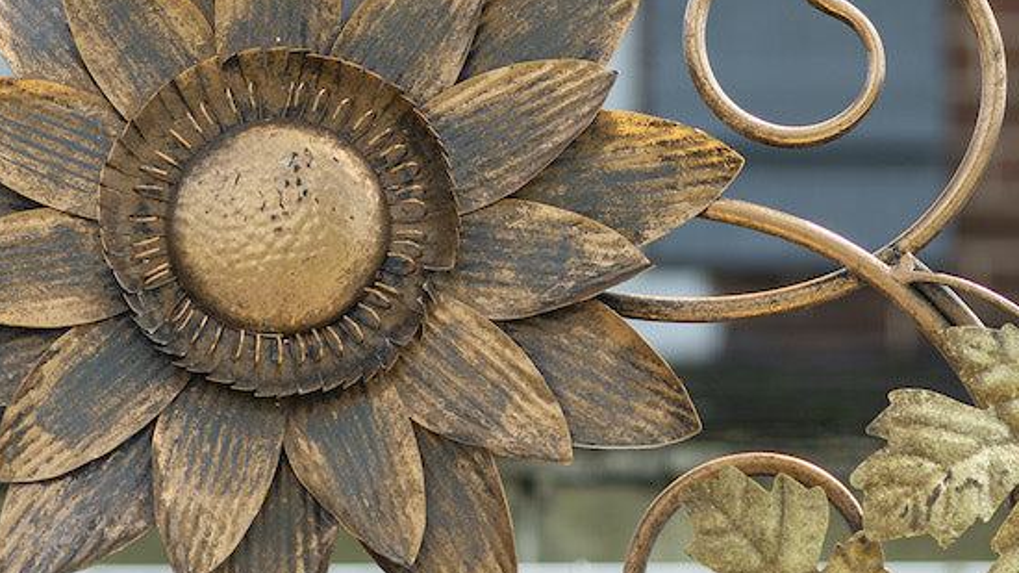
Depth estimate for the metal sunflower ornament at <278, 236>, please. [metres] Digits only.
0.893

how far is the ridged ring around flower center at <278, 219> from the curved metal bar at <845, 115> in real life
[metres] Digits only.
0.176

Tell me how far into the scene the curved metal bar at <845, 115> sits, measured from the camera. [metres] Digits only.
0.903

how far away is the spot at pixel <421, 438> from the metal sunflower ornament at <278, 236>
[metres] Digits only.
0.078

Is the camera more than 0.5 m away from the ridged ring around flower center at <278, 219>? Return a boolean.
true

